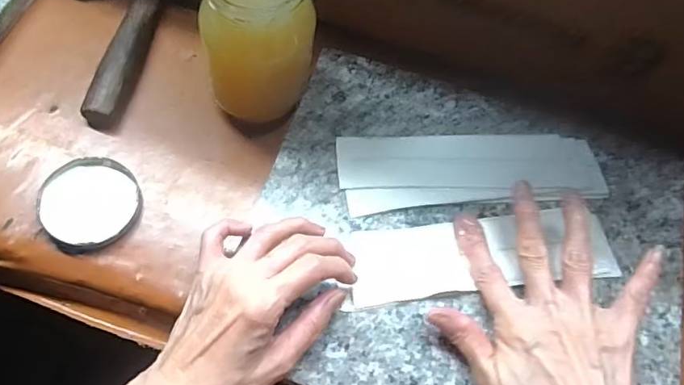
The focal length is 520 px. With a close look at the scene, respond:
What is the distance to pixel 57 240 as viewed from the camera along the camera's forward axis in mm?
346

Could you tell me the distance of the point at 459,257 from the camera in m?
0.375

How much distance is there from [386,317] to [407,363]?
3.1 cm

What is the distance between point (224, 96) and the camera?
39.1 centimetres

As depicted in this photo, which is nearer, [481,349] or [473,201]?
[481,349]

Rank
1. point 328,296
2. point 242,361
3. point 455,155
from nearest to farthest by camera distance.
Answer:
point 242,361 < point 328,296 < point 455,155

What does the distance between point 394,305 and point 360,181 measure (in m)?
0.094

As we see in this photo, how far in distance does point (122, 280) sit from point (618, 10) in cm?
40.2

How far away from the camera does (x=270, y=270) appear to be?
0.307 metres

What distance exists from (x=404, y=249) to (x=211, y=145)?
0.172 m

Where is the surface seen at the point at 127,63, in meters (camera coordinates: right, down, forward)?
(-0.177, -0.106, 0.405)

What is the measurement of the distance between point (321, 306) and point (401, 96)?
19.3 centimetres

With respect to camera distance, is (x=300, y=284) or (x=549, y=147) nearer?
(x=300, y=284)

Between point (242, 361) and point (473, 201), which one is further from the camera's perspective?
point (473, 201)

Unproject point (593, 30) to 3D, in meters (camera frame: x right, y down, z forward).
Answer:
(0.185, -0.121, 0.409)

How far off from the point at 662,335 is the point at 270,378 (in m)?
0.265

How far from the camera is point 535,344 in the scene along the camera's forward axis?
319mm

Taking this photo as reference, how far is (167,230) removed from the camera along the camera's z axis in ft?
1.213

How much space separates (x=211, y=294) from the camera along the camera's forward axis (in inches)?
12.02

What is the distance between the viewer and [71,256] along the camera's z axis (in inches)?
13.77

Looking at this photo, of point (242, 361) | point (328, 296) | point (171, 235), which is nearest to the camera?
point (242, 361)

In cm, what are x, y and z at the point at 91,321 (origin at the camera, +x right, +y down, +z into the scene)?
(-18.6, 9.6, 36.4)

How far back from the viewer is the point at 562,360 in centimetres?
31.5
